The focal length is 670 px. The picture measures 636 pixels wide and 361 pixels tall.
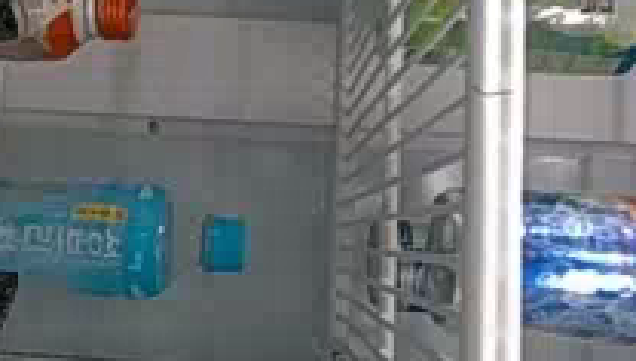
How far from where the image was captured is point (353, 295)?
49.4 centimetres

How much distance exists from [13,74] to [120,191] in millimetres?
217

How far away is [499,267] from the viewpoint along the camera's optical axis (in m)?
0.18

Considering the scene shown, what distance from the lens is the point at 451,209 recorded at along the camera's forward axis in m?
0.23

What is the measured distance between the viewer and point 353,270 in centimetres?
49.3

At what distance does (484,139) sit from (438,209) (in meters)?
0.06

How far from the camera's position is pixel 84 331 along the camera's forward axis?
0.49 metres

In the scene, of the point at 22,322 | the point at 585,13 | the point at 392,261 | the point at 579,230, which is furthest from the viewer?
the point at 22,322

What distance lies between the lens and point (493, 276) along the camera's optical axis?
18.4cm

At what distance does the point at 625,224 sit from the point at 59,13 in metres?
0.29

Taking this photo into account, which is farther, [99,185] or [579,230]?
[99,185]

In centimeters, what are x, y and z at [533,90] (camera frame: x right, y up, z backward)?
(16.5, 7.1, -53.7)

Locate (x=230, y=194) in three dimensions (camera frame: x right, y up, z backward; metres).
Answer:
(-0.070, -0.010, -0.518)

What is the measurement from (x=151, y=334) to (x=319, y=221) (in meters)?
0.15

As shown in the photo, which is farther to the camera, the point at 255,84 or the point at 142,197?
the point at 255,84

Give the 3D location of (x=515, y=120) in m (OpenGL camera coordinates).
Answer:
(0.053, 0.017, -0.189)

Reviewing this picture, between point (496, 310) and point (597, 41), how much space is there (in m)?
0.25

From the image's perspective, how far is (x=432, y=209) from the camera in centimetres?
24.4

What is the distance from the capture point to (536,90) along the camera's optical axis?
21.15 inches

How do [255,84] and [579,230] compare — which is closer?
[579,230]

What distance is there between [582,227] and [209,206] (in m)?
0.33

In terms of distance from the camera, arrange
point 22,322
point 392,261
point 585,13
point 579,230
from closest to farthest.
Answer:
point 579,230 < point 392,261 < point 585,13 < point 22,322

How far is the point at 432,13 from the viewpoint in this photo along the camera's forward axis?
364 mm
